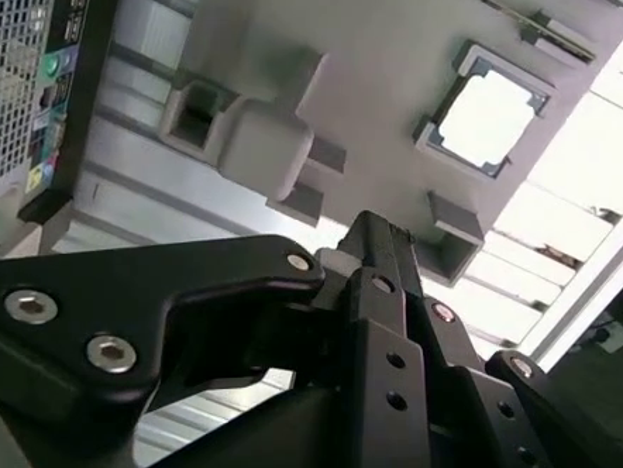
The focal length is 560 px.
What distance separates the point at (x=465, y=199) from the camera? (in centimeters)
35.5 cm

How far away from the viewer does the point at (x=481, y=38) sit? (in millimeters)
311 mm

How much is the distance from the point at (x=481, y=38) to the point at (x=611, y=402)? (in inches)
58.5 in

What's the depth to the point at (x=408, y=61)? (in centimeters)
32.0 cm

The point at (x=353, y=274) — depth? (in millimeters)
123 mm

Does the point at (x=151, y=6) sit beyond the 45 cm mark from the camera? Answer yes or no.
no

